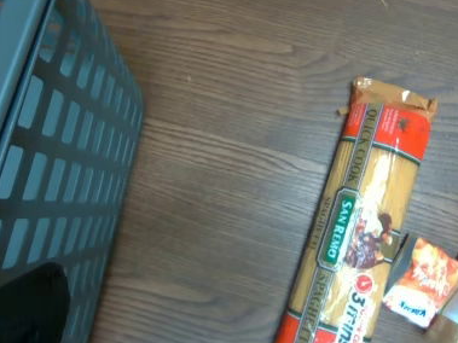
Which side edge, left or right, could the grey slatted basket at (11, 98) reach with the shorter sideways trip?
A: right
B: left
B
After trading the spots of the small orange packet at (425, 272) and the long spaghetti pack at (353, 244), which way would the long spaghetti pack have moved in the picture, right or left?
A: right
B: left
A
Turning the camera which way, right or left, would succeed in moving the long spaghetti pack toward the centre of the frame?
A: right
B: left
A
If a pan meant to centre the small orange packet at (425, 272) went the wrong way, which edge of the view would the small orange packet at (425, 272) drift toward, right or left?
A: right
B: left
A
